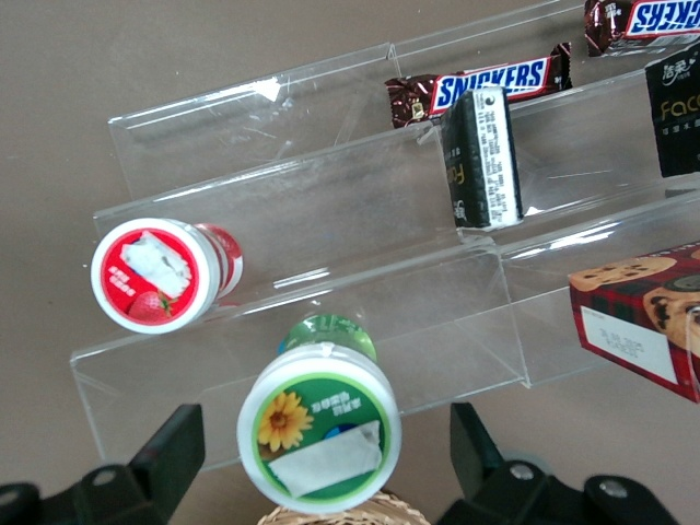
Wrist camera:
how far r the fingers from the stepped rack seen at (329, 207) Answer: Looks like 230 millimeters.
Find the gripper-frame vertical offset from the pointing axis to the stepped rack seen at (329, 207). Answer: Shift 74 millimeters up.
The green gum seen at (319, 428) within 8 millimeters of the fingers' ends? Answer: no
